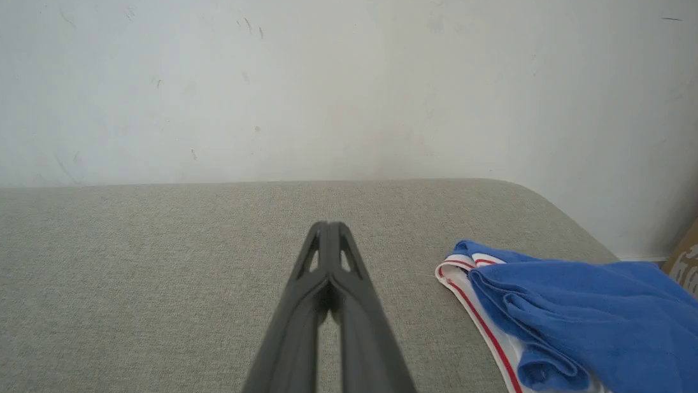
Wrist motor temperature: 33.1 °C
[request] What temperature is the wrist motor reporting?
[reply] 33.1 °C
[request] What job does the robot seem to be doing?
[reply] It seems to be getting ready to handle or fold a piece of fabric, though it has not grasped anything yet.
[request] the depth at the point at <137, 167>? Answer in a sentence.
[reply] The estimated depth of the point at <137, 167> from the camera is 0.565 m.
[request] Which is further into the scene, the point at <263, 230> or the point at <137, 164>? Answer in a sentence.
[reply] When the point at <263, 230> and the point at <137, 164> are compared by camera distance, the farther is the point at <137, 164>.
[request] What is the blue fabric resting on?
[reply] The grey-beige flat surface
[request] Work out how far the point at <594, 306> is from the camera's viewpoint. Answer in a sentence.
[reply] The point at <594, 306> appears at a camera distance of 0.210 m.
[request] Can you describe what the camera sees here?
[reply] A dark gripper with its fingers closed together points out over a flat grey-beige surface. A crumpled blue cloth with white and red trim lies on the right, and part of a brown item shows at the right edge. A pale wall with a few scuff marks is behind.
